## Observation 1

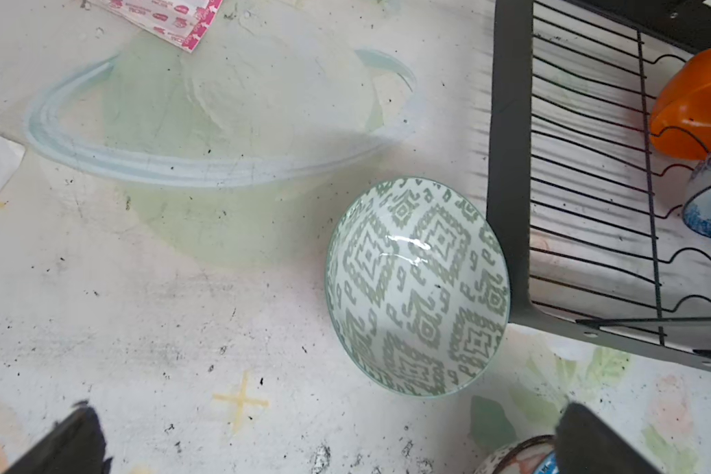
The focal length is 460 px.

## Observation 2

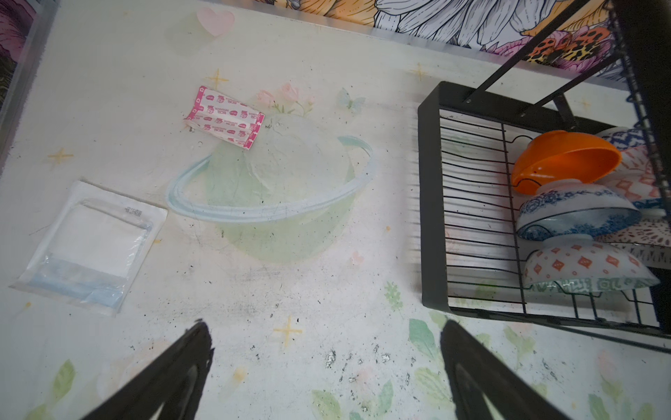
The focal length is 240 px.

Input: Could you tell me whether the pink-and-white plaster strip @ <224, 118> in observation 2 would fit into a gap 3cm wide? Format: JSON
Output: {"result": false}
